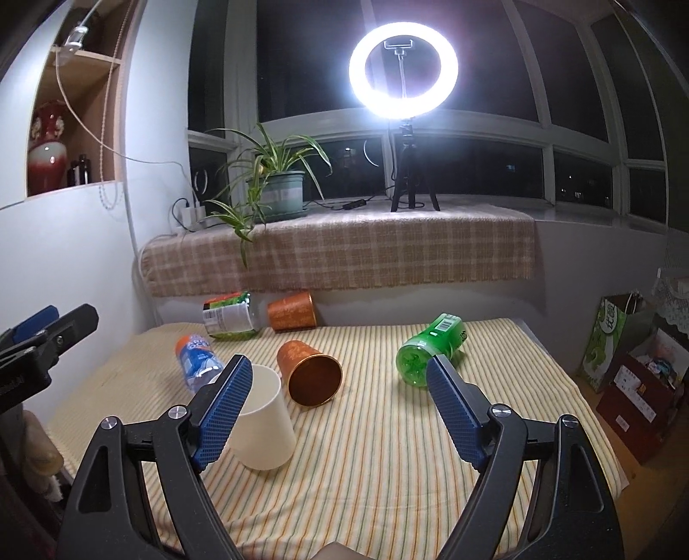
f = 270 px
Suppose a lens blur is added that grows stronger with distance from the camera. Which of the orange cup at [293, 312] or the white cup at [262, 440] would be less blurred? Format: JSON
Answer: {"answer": "the white cup"}
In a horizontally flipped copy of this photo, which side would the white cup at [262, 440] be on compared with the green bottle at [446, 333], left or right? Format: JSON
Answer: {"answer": "right"}
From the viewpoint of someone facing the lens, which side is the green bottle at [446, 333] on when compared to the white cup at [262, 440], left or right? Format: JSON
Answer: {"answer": "left"}
